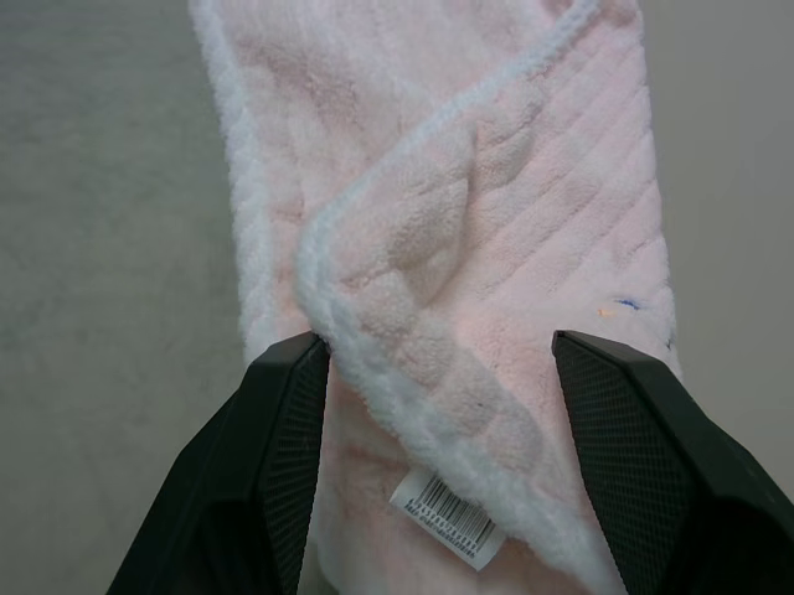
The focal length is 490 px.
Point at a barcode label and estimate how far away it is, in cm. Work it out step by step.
Position in the image: (446, 513)
Opposite edges: (402, 479), (496, 553)
Span in pixels = sqrt((496 - 402)^2 + (553 - 479)^2) = 120 px
Physical span ≈ 2.2 cm
Distance from the camera = focal length * physical span / span in pixels = 490 * 2.2 / 120 = 9.0 cm
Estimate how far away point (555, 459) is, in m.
0.09
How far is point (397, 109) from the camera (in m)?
0.14
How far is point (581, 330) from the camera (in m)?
0.12
